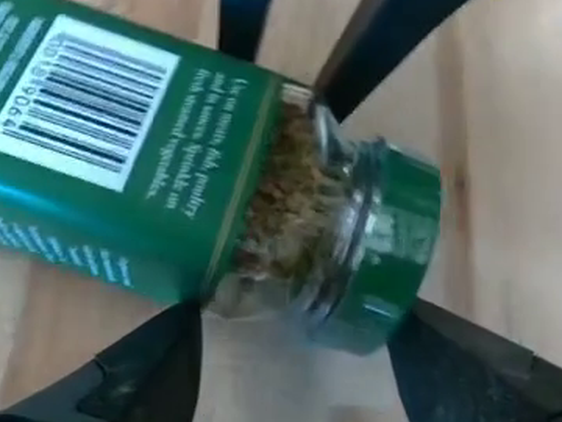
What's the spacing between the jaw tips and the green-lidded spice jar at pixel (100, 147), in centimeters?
5.3

